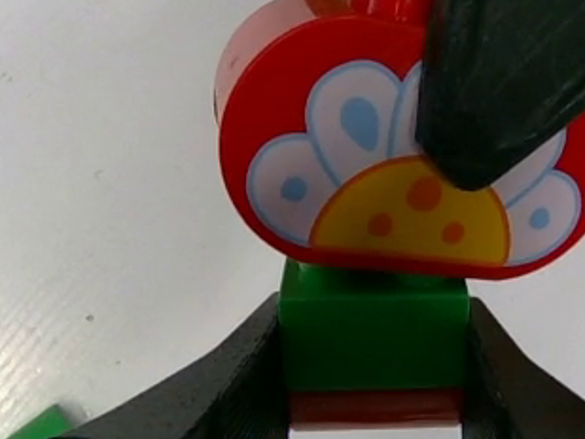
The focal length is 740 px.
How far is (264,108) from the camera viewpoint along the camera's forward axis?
10.5 centimetres

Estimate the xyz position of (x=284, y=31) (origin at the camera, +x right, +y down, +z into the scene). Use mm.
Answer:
(-1, -26, 102)

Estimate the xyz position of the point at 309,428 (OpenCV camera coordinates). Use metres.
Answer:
(0.003, 0.037, 0.133)

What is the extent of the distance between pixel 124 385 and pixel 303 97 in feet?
0.851

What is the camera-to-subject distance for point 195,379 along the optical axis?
0.102 m

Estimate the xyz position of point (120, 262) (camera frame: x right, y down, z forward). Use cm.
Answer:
(-7.5, 1.9, 34.4)

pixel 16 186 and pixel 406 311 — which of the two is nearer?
pixel 406 311

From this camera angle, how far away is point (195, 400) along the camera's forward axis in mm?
94

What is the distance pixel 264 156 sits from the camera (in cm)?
10.8

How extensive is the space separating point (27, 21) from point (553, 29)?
12.08 inches

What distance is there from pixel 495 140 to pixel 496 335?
3.5 centimetres

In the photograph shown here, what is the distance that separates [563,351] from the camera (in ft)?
1.223

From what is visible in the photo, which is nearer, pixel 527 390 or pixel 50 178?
pixel 527 390

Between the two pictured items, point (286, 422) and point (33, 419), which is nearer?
point (286, 422)

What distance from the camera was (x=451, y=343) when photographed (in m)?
0.123

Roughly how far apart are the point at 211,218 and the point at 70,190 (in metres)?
0.062

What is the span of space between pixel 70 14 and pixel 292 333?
0.276 meters

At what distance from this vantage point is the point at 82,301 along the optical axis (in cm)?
33.9

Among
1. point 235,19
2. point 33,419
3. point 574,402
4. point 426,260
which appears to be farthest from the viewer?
point 235,19

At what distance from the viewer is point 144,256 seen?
0.346 m

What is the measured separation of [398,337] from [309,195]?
31mm

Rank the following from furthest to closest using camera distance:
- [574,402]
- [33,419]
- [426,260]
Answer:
[33,419], [426,260], [574,402]

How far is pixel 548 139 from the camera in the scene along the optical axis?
0.330 ft
